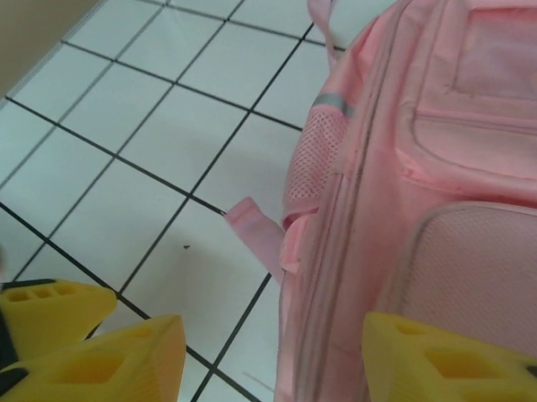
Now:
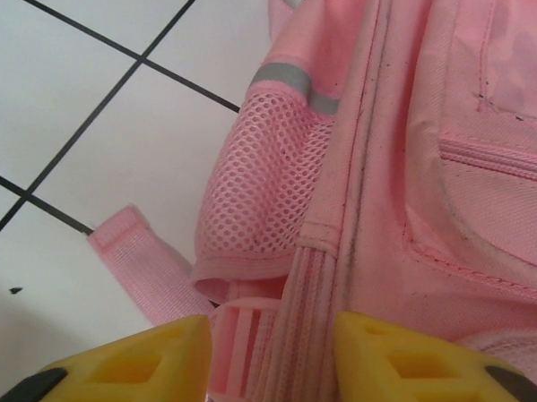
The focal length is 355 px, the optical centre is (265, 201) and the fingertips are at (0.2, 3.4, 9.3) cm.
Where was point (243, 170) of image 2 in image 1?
[303, 155]
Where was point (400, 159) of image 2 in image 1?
[393, 126]
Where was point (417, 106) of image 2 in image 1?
[403, 95]
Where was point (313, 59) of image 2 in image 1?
[347, 87]
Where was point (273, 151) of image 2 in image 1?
[322, 143]
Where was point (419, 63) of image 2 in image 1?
[408, 72]
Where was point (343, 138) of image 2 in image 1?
[357, 118]
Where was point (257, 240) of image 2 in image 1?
[312, 190]
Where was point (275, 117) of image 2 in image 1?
[322, 124]
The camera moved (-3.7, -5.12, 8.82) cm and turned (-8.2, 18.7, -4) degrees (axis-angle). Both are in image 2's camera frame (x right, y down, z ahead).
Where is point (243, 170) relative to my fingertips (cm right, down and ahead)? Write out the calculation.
Same point in image 1: (303, 155)
Lens distortion: small
Corrected for the turn = (303, 155) rotated by (8.2, -18.7, 4) degrees = (190, 99)
Shift in y = 99 − 170 = -71 px
Pixels from centre = 99 − 201 = -102 px
Depth = (focal length × move down − pixels from centre × move ahead) ÷ shift = (355 × (-5.12) − (-102) × 8.82) ÷ (-71) = (-1817.6 − (-899.64)) ÷ (-71) = -917.96 ÷ (-71) = 12.9 cm
Right of the camera = (x − centre x) × depth ÷ focal length = (243 − 265) × 12.9 ÷ 355 = -0.8 cm
Down from the camera = (y − centre y) × depth ÷ focal length = (170 − 201) × 12.9 ÷ 355 = -1.1 cm
From the fingertips = (right, down, depth) − fingertips = (-0.8, -1.1, 12.9) − (0.2, 3.4, 9.3) = (-1.0, -4.5, 3.6) cm
Between the fingers? no
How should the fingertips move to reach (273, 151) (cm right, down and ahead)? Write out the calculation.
Same point in image 1: (322, 143)
Lens distortion: small
Corrected for the turn = (322, 143) rotated by (8.2, -18.7, 4) degrees = (211, 89)
Shift in x = 211 − 273 = -62 px
Pixels from centre = 211 − 265 = -54 px
Depth = (focal length × move right − pixels from centre × move ahead) ÷ shift = (355 × (-3.7) − (-54) × 8.82) ÷ (-62) = (-1313.5 − (-476.28)) ÷ (-62) = -837.22 ÷ (-62) = 13.5 cm
Right of the camera = (x − centre x) × depth ÷ focal length = (273 − 265) × 13.5 ÷ 355 = 0.3 cm
Down from the camera = (y − centre y) × depth ÷ focal length = (151 − 201) × 13.5 ÷ 355 = -1.9 cm
From the fingertips = (right, down, depth) − fingertips = (0.3, -1.9, 13.5) − (0.2, 3.4, 9.3) = (0.1, -5.3, 4.2) cm
Between the fingers? no
